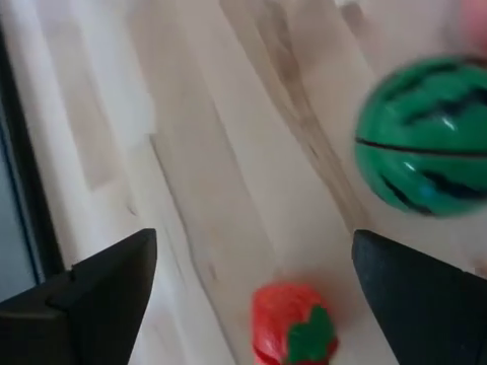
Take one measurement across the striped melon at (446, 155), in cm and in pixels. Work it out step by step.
Actual size ≈ 6.0 cm
Edge pixels: (446, 56), (446, 216)
Size in pixels = 216 - 56 = 160 px
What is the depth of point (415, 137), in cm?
11.5
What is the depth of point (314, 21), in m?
0.184
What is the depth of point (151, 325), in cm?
23.6
